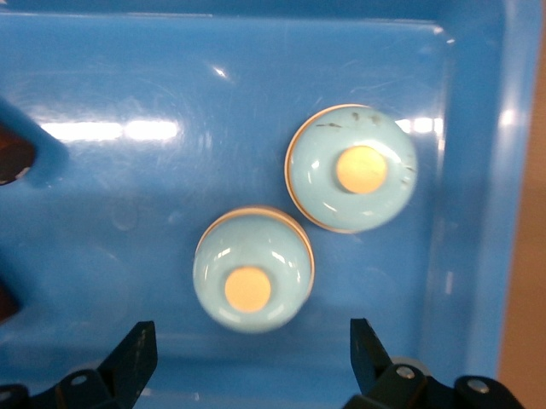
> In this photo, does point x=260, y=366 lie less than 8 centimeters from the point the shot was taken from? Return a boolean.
False
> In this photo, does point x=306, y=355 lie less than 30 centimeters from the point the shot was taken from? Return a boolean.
True
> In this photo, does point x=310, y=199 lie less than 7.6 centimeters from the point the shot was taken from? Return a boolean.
False
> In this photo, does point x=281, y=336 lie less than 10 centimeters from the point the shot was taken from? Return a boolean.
False
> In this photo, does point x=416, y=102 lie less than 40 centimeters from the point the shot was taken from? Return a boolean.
True
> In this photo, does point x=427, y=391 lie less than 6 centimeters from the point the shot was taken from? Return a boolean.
False
